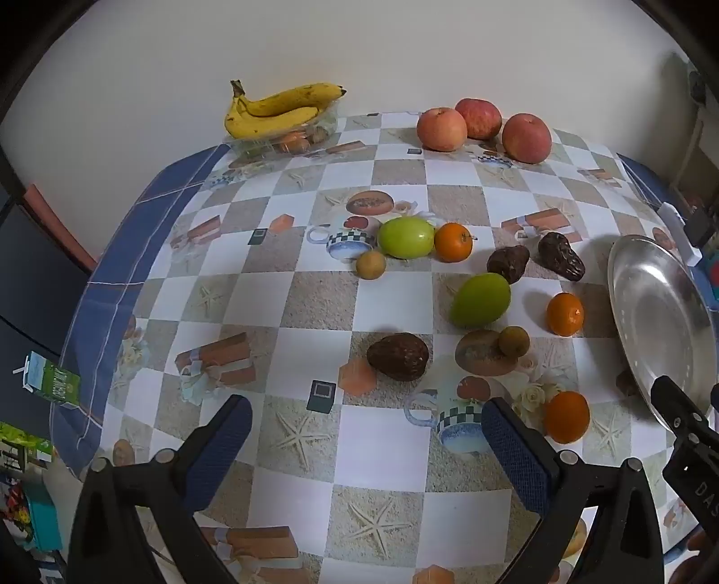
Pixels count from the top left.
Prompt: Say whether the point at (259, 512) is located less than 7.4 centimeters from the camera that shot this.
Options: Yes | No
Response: No

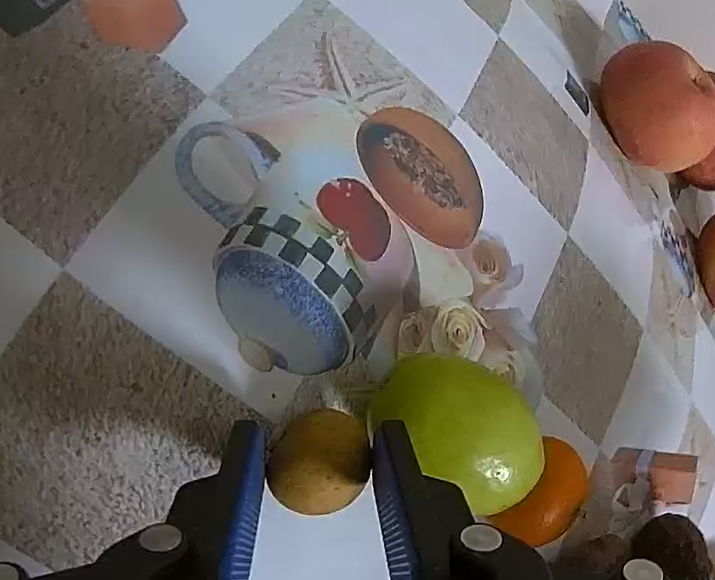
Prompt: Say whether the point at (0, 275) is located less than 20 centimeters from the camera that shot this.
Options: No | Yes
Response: Yes

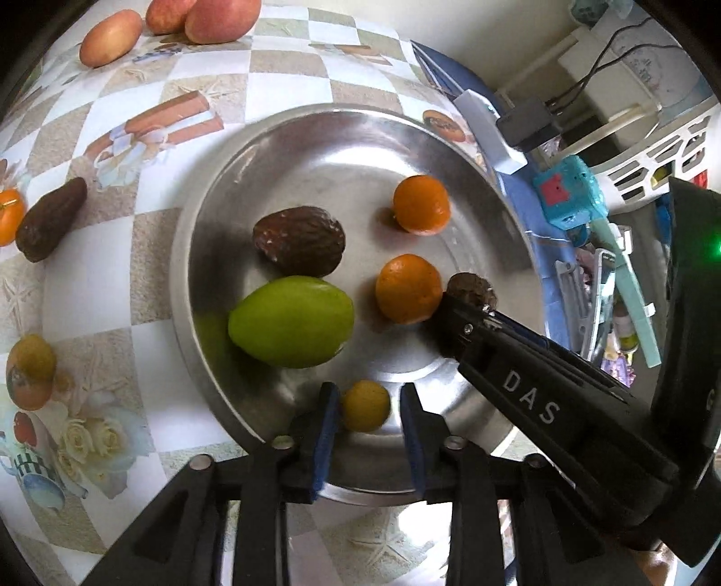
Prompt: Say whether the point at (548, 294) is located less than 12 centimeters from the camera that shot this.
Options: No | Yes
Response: No

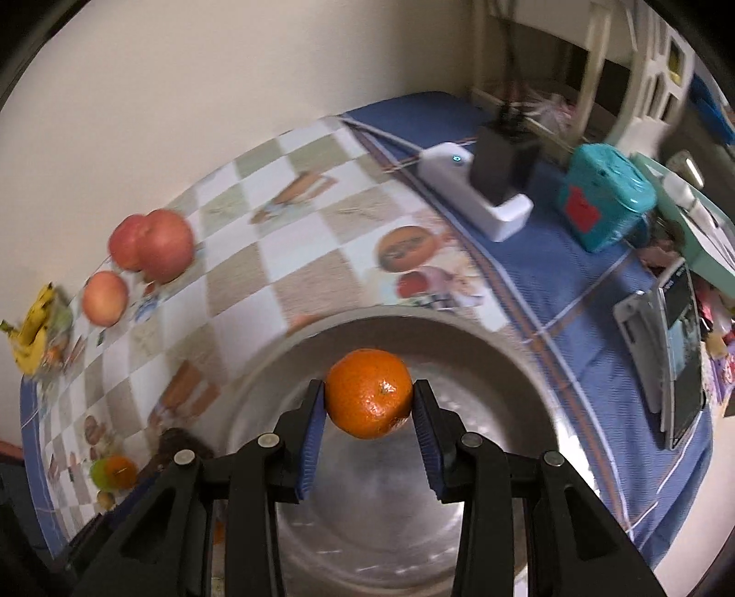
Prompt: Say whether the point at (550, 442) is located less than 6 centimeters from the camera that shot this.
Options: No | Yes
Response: No

